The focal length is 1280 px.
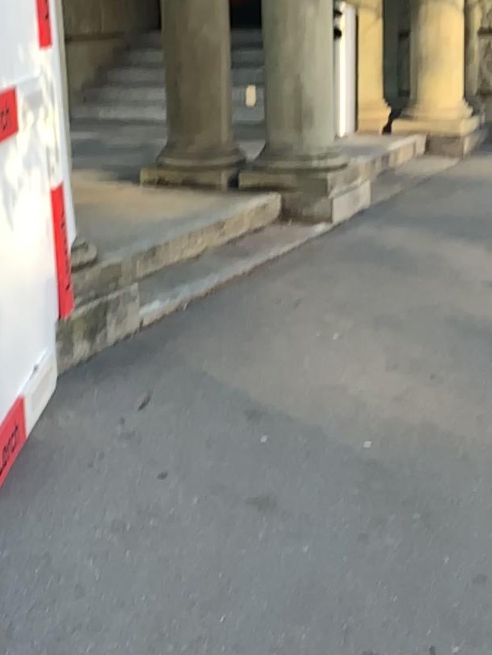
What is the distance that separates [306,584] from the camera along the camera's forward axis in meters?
3.23

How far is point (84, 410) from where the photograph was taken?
4492 mm

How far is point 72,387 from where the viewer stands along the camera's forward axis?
4742 millimetres

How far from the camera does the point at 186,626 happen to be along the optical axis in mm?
3044

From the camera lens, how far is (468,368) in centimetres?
478

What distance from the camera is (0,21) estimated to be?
13.2 ft

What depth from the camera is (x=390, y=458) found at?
13.1 feet
